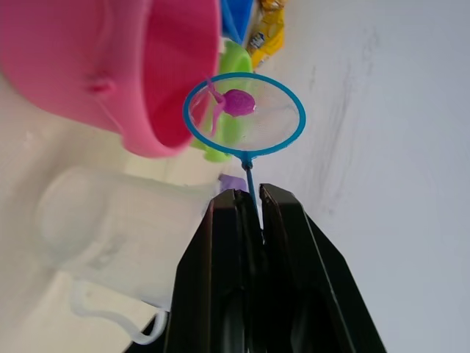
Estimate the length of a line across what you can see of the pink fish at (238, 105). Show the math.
Real size ≈ 2.7 cm
Edge pixels: (214, 107), (255, 104)
Apparent size = √((255 - 214)² + (107 - 104)²) = 41 px
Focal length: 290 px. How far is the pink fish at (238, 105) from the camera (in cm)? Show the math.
Distance from the camera = focal length × real size / apparent size = 290 × 2.7 / 41 = 19.1 cm
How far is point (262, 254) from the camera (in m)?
0.070
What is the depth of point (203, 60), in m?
0.209
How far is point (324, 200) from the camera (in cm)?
75.4
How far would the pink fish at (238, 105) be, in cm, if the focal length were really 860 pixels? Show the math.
Distance from the camera = focal length × real size / apparent size = 860 × 2.7 / 41 = 56.6 cm
